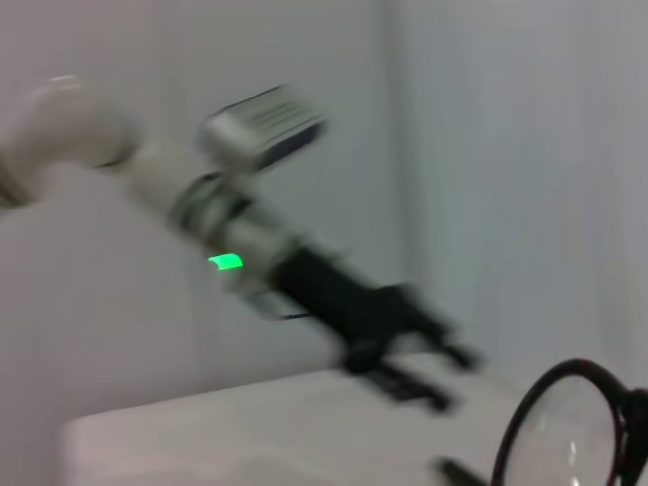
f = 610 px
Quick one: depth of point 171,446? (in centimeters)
approximately 76.1 cm
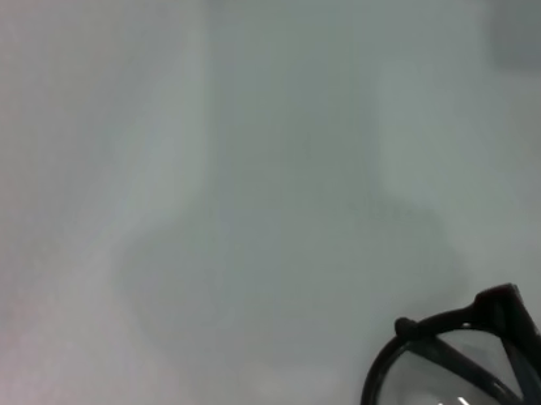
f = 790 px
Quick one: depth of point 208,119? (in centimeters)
approximately 23.6 cm
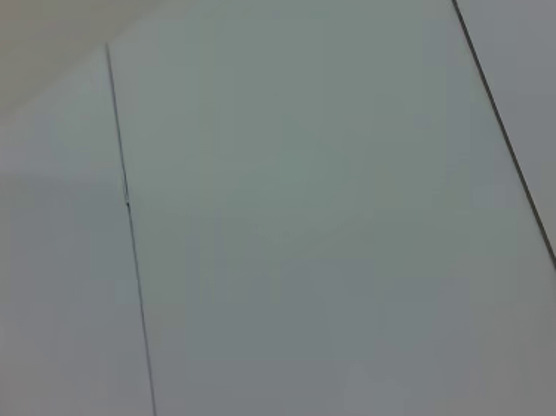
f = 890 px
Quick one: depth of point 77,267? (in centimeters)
approximately 98.2 cm
